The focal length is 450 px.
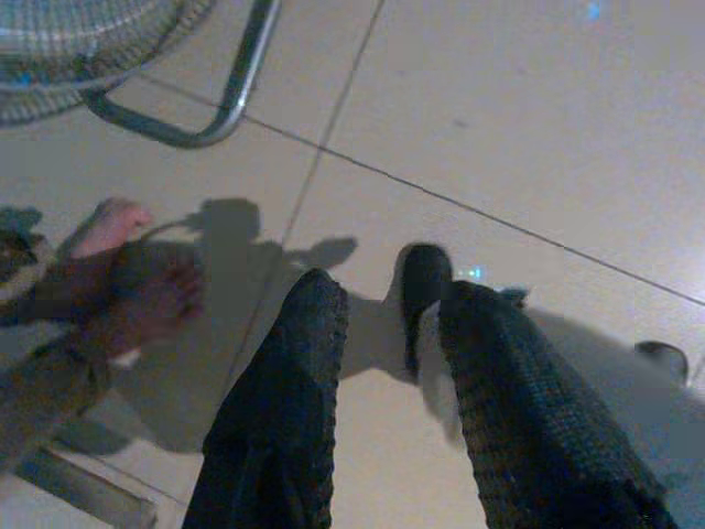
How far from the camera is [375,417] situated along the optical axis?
63.7 centimetres

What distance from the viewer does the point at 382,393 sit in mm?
634

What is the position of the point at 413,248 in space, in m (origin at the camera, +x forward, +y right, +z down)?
(0.614, 0.078, -0.027)

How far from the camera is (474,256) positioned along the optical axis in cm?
61.0

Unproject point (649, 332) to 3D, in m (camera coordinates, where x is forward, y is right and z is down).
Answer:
(0.592, 0.388, 0.084)

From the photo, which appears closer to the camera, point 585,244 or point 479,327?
point 479,327

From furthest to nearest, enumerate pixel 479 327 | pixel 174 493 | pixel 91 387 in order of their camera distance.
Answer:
pixel 174 493
pixel 91 387
pixel 479 327

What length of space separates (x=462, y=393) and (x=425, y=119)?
57.3 centimetres

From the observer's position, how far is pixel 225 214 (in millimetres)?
645

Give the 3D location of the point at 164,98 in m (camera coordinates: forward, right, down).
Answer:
(0.633, -0.272, -0.241)

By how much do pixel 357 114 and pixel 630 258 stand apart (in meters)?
0.412

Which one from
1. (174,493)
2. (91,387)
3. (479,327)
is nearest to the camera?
(479,327)

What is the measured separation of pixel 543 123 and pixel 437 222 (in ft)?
0.619

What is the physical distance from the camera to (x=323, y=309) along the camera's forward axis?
83mm

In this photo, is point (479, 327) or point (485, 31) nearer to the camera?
point (479, 327)

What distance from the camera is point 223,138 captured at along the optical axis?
621mm

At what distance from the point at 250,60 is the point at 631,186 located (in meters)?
0.532

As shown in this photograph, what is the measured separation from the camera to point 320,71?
0.615m

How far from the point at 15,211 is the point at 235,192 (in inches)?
13.82

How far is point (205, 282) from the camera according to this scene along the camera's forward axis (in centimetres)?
65.5

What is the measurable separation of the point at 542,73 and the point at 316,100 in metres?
0.303

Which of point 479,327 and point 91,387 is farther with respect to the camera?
point 91,387

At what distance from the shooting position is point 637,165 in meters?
0.582
